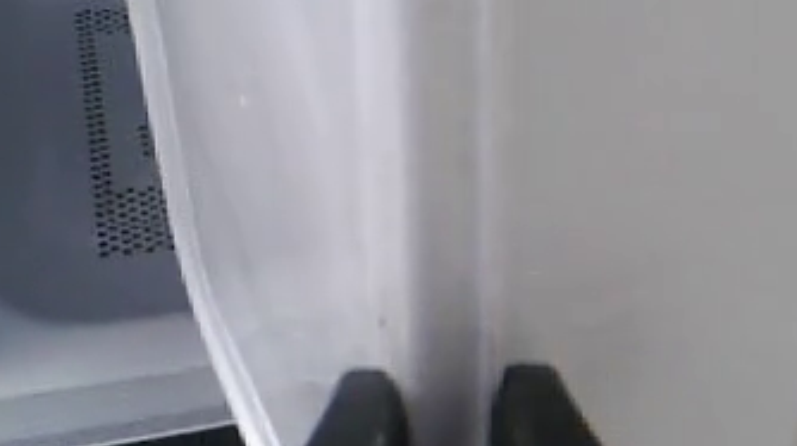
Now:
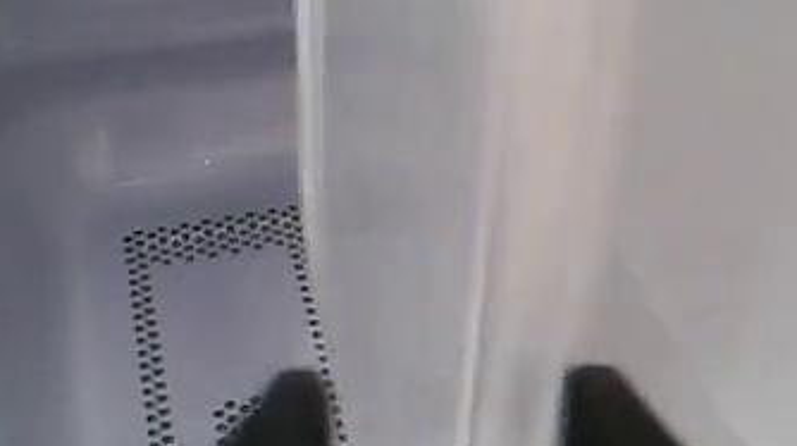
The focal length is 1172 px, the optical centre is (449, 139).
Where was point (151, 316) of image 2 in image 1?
[95, 71]
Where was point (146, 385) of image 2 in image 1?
[90, 121]
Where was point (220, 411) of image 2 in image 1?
[145, 134]
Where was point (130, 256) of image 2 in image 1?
[79, 25]
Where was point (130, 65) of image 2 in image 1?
out of view
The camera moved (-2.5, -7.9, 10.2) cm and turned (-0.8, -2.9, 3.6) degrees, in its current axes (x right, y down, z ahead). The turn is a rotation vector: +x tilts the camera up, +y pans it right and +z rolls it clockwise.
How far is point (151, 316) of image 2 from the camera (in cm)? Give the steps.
Match in image 1: (95, 71)
Lens distortion: small
Corrected for the turn = (95, 71) rotated by (0.8, 2.9, -3.6) degrees = (155, 76)
Shift in y = 76 − 316 = -240 px
Pixels from centre = 76 − 139 = -63 px
Depth = (focal length × move down − pixels from centre × move ahead) ÷ shift = (1172 × (-7.9) − (-63) × 10.2) ÷ (-240) = (-9258.8 − (-642.6)) ÷ (-240) = -8616.2 ÷ (-240) = 35.9 cm
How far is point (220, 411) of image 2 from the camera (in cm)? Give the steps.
Match in image 1: (145, 134)
Lens distortion: small
Corrected for the turn = (145, 134) rotated by (0.8, 2.9, -3.6) degrees = (207, 135)
Shift in y = 135 − 411 = -276 px
Pixels from centre = 135 − 139 = -4 px
Depth = (focal length × move down − pixels from centre × move ahead) ÷ shift = (1172 × (-7.9) − (-4) × 10.2) ÷ (-276) = (-9258.8 − (-40.8)) ÷ (-276) = -9218 ÷ (-276) = 33.4 cm
